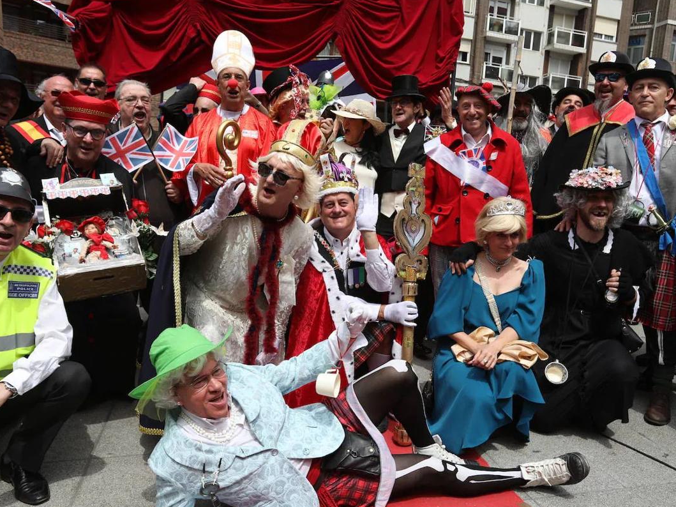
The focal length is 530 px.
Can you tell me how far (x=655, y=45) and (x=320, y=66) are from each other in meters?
32.8

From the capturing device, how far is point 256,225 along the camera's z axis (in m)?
2.80

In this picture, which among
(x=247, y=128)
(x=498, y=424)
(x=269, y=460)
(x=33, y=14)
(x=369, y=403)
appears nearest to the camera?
(x=269, y=460)

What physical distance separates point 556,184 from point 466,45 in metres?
26.8

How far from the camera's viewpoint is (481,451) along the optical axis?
3.16m

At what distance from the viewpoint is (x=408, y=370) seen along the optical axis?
2547 mm

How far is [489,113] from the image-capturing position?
13.5 ft

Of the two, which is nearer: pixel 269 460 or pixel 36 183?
pixel 269 460

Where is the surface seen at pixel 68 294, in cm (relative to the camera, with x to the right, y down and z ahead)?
(-144, 22, 284)

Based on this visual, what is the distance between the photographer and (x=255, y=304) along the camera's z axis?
9.48 ft

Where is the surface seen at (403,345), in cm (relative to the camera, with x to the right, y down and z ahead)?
(37, 52, 300)

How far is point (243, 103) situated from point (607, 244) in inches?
111

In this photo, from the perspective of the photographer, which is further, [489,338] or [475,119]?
[475,119]

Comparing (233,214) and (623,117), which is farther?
(623,117)

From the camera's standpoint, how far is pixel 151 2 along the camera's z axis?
4.95 metres

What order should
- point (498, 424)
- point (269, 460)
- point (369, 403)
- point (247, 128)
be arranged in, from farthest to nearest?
point (247, 128) → point (498, 424) → point (369, 403) → point (269, 460)

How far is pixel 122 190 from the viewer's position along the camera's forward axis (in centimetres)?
335

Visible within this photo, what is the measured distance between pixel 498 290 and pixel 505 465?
3.36 ft

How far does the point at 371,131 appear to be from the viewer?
15.7ft

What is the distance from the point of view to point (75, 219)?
306cm

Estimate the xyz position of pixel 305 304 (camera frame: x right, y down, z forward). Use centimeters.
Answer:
(-19, 30, 306)

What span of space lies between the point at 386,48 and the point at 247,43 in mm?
1817

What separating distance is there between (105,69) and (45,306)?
326 cm
